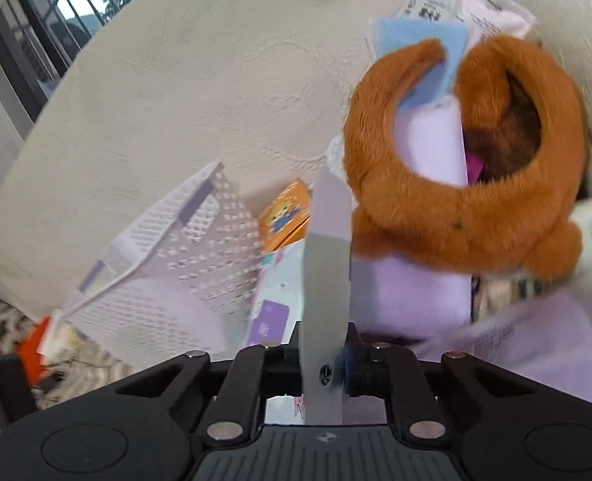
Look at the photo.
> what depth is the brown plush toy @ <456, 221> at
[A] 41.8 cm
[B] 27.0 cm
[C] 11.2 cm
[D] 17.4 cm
D
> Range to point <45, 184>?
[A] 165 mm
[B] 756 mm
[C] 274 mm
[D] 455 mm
B
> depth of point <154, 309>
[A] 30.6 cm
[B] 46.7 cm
A
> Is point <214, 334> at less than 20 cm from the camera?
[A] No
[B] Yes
A
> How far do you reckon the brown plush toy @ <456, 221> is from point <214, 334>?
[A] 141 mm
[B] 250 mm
B
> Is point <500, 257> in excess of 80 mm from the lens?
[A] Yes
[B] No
A
